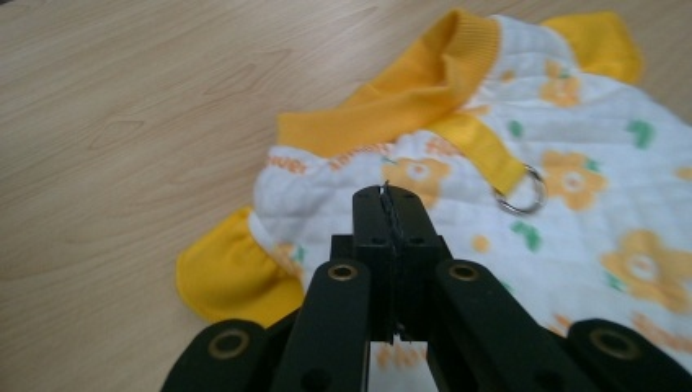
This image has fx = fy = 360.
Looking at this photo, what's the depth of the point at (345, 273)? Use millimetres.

72mm

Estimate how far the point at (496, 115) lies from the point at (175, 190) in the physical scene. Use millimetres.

162mm

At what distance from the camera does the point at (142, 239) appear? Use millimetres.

166mm

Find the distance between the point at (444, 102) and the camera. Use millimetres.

172mm

